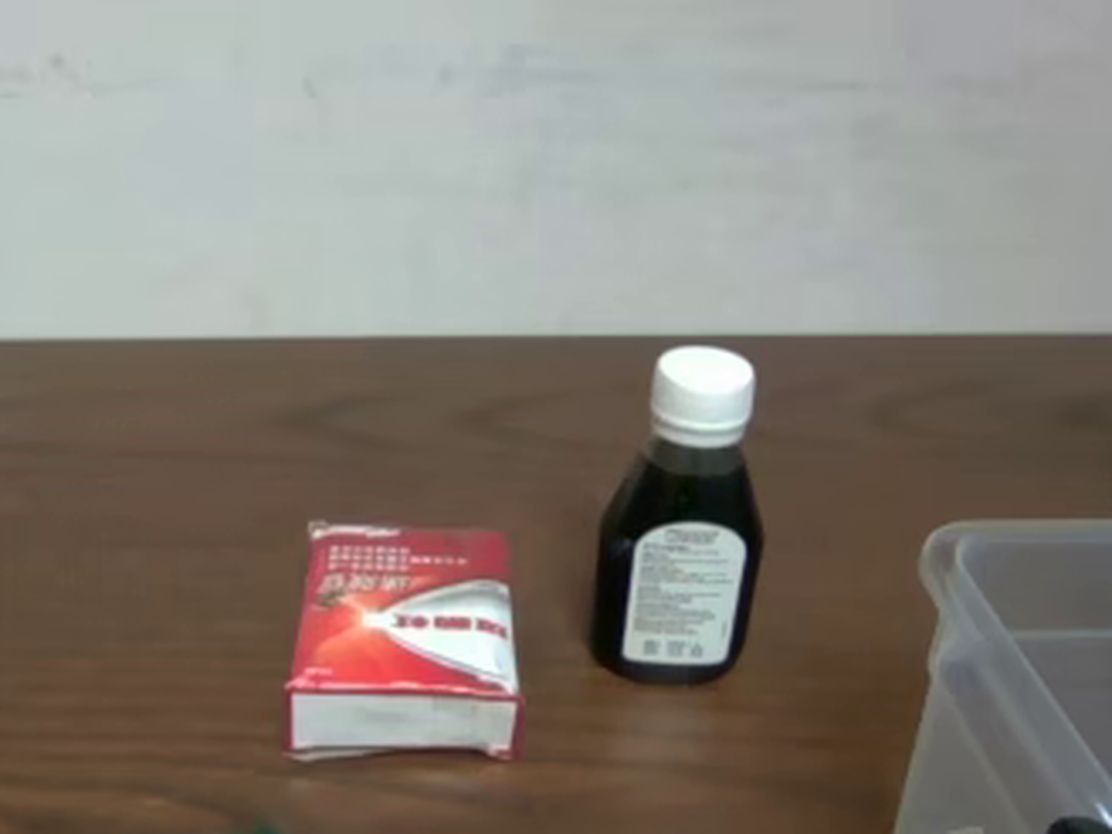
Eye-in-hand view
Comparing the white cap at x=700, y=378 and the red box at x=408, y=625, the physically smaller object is the white cap.
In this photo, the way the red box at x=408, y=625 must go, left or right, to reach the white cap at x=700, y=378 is right.
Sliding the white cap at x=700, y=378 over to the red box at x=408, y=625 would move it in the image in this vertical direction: down.
